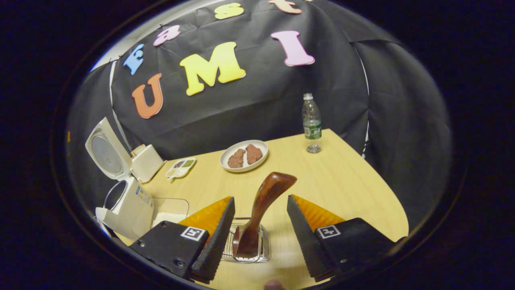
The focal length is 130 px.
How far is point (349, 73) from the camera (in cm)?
49.2
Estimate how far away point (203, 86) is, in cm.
57.6
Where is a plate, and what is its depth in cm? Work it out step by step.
Pixel: (258, 143)
Endpoints: (220, 164), (268, 148)
Apparent size = √((268 - 220)² + (164 - 148)²) = 51 px
Real size ≈ 20.2 cm
Distance from the camera = focal length × real size / apparent size = 130 × 20.2 / 51 = 51.5 cm
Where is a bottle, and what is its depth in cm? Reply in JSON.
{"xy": [312, 119], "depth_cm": 36.7}
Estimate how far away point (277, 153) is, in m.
0.483
